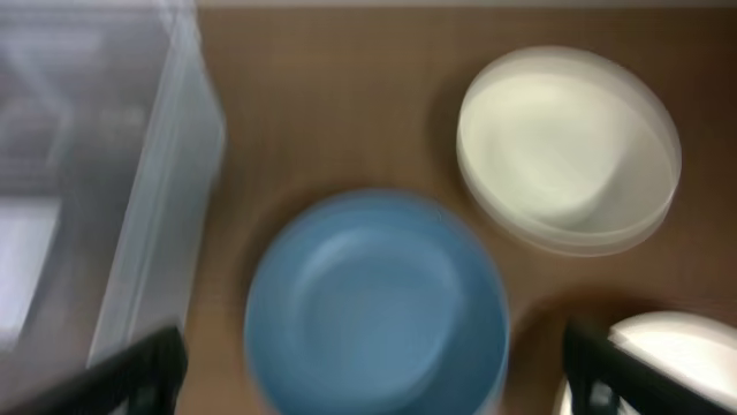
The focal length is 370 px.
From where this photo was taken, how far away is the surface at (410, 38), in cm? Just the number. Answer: 45.3
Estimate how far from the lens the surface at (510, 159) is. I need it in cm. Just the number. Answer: 39.2
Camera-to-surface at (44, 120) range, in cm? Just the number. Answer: 40.3
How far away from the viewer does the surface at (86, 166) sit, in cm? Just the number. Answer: 38.3
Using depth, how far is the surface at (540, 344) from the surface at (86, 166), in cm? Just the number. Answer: 47.5
